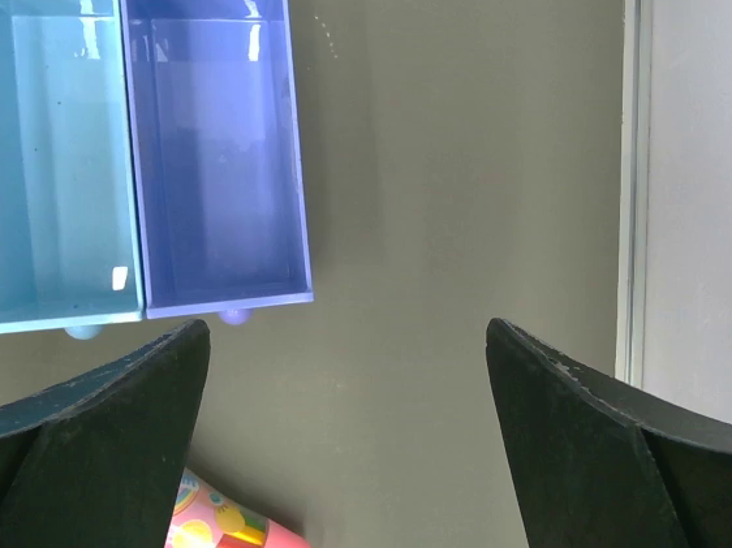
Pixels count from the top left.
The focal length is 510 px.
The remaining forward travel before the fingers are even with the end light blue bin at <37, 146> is 5.9 in.
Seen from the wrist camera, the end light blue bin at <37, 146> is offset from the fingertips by 6.9 in left.
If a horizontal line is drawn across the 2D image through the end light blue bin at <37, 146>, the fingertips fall below it.
